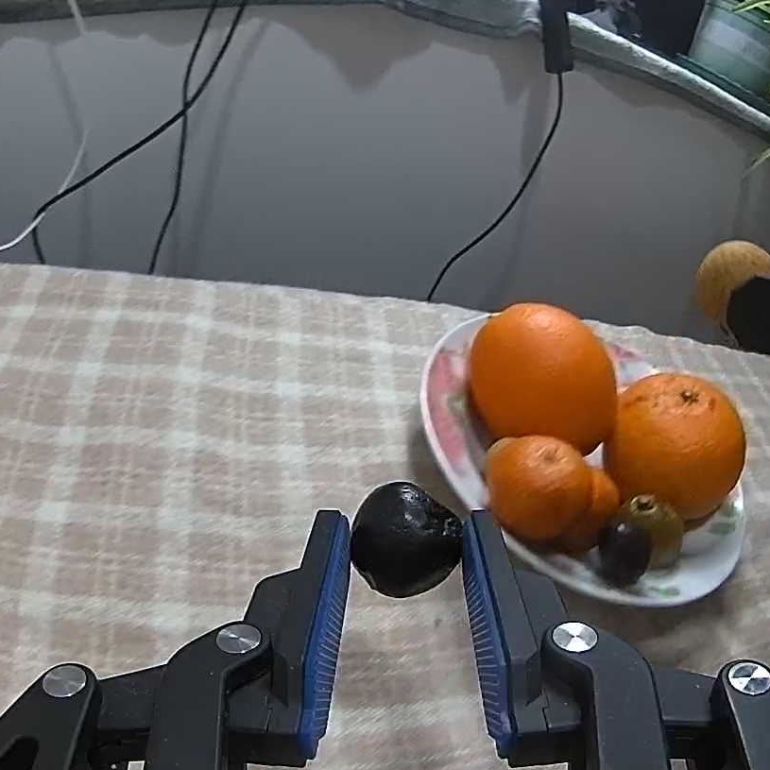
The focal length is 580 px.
Which direction, right or left, would the black avocado need to go to end up on the other side of the dark small fruit at [625, 550] as seen by the camera?
Right
After turning the printed photo 360 degrees, which side of the black avocado is the dark small fruit at [625, 550] on, left or right?
Right
For a person standing where the camera is and facing the same way, which hand, left or right, is nearer to the beige checked cloth at [38, 431]?
Left
Under the convention that brightness falls off with distance from the lens in a depth image, which object shows up more brightly, the dark small fruit at [625, 550] or the black avocado?
The black avocado
